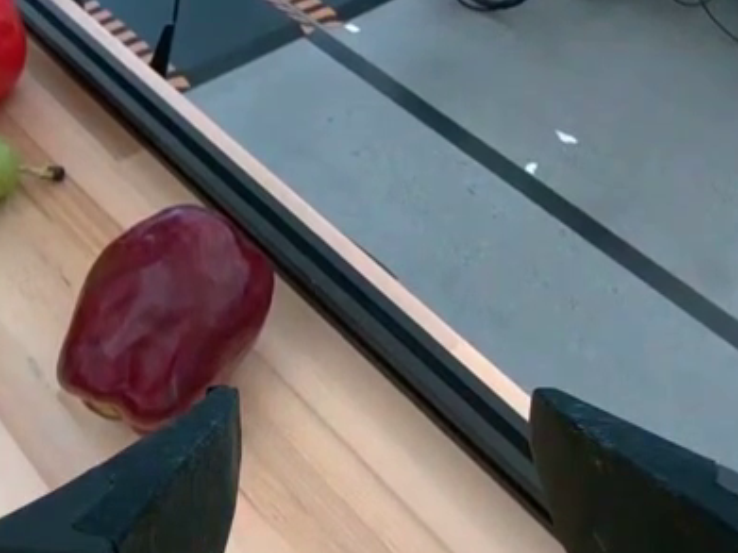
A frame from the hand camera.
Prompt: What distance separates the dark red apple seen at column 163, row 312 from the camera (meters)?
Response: roughly 0.210 m

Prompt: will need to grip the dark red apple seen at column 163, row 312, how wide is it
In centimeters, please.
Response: roughly 6.3 cm

